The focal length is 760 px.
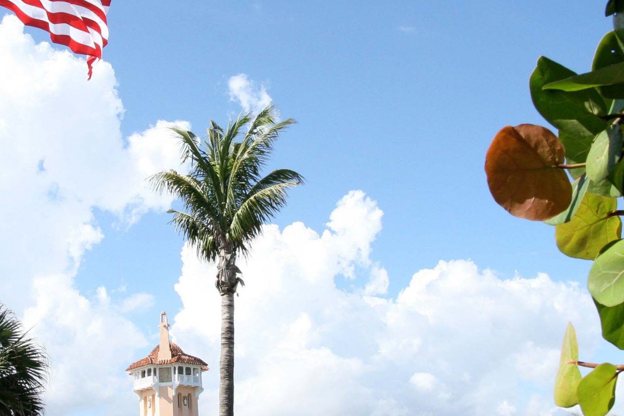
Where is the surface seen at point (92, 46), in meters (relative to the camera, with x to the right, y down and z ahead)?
(-3.63, -2.66, 12.21)

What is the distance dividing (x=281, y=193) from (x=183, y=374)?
31.0 metres

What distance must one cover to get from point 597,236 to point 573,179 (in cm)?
7

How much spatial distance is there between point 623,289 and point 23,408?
13848 mm

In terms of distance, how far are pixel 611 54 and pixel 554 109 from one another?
0.04 metres

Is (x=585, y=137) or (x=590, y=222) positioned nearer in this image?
(x=585, y=137)

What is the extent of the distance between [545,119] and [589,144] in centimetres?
3

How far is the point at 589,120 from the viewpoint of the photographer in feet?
1.54

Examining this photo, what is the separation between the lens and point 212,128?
15335 mm

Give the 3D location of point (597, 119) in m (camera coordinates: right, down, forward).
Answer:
(0.16, -0.05, 0.47)

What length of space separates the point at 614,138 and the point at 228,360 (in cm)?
1426

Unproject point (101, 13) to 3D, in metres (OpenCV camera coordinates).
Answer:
(-3.55, -3.27, 12.48)

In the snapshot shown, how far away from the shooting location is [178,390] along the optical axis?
141ft

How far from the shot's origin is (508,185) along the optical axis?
52 centimetres

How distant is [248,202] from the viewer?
14646 mm

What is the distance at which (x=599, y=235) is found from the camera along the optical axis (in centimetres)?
58

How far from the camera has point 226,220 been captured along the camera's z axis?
1478 cm

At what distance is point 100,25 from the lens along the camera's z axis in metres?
12.4

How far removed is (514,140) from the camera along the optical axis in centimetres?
52
